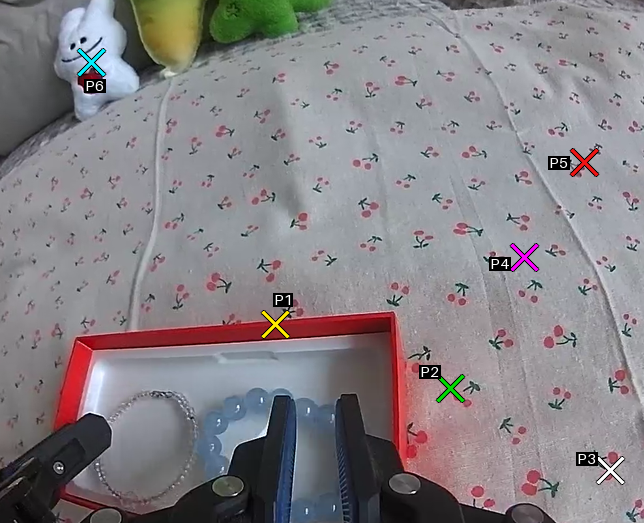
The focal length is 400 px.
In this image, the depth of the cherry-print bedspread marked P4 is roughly 8.3 inches.
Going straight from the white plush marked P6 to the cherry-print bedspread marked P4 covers 23.1 inches.
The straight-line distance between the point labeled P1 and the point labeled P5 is 9.6 inches.
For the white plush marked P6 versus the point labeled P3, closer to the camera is the point labeled P3.
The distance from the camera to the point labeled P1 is 6.7 inches.
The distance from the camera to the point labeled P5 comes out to 9.5 inches.
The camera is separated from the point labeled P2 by 7.3 inches.
